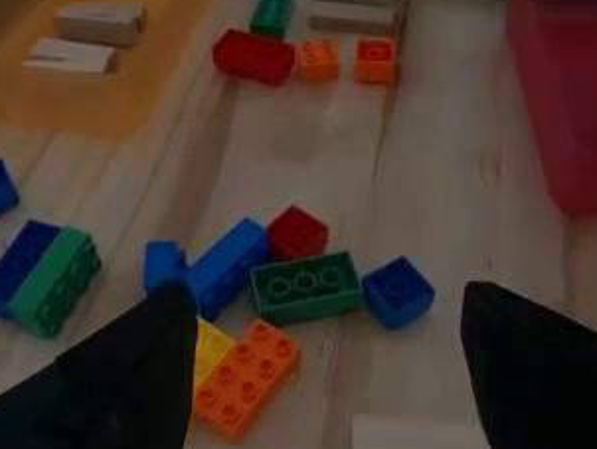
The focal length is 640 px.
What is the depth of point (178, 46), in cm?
57.2
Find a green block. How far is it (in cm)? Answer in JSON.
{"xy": [307, 289], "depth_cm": 38.8}
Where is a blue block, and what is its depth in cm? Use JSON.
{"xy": [400, 291], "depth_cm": 38.7}
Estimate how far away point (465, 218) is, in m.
0.447
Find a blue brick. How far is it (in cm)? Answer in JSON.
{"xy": [242, 250], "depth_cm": 39.6}
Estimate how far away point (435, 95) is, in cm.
53.1
